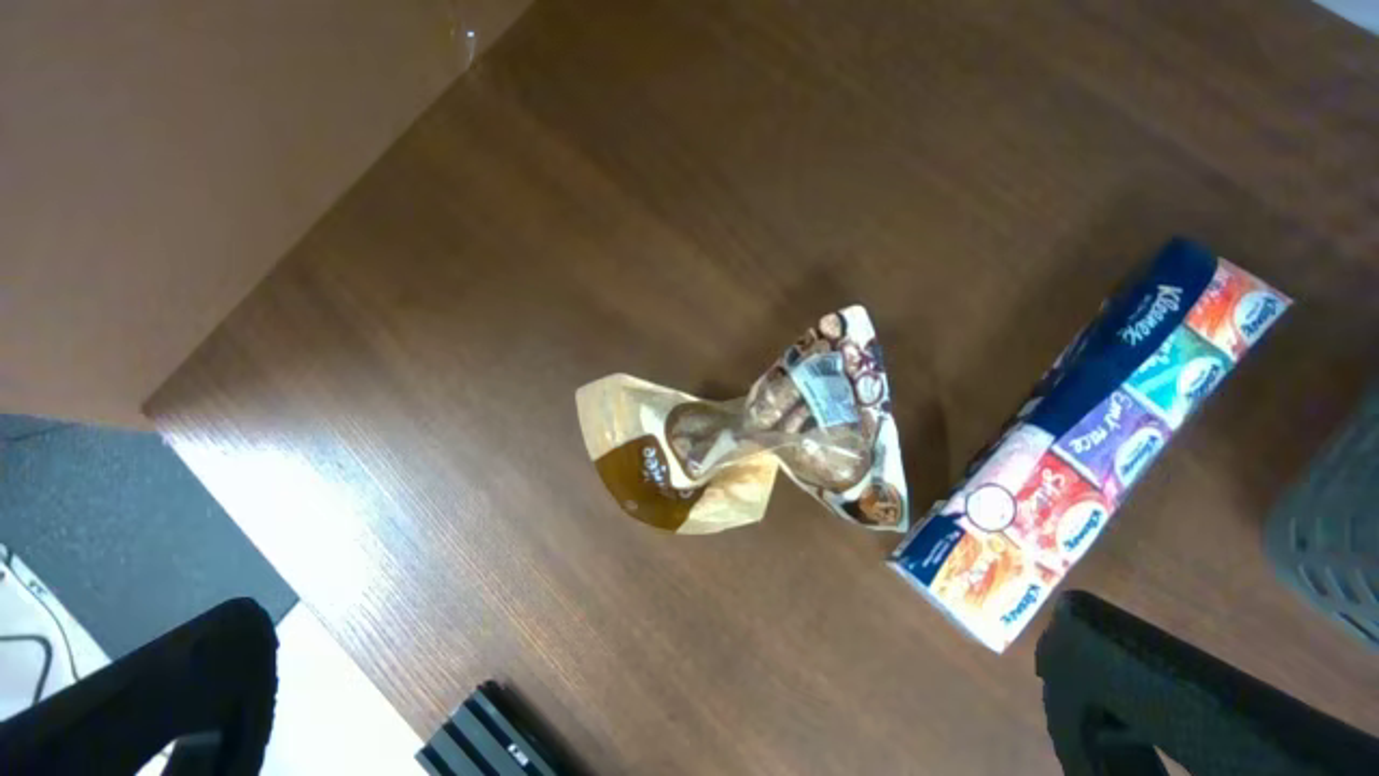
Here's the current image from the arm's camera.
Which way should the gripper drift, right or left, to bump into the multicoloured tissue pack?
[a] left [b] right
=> b
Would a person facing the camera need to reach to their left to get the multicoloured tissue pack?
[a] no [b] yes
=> b
